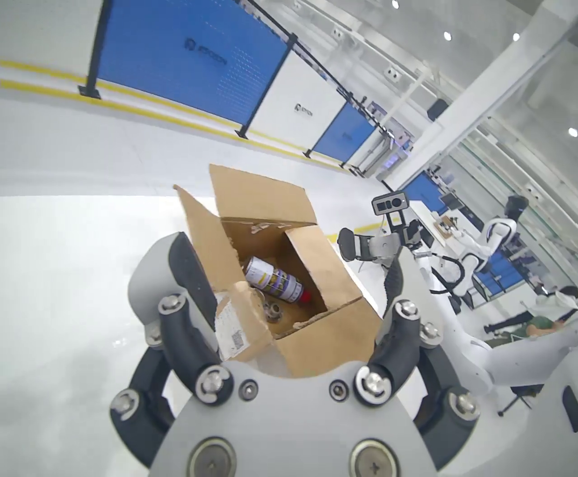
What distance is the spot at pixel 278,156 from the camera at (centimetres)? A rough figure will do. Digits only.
303
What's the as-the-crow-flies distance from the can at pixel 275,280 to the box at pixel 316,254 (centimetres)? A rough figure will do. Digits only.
12
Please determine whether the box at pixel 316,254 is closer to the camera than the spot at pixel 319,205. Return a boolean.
true
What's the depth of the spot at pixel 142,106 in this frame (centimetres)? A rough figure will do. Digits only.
174
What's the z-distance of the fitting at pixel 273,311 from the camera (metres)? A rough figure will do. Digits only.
0.52
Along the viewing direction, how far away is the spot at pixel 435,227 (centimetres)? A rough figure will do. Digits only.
230
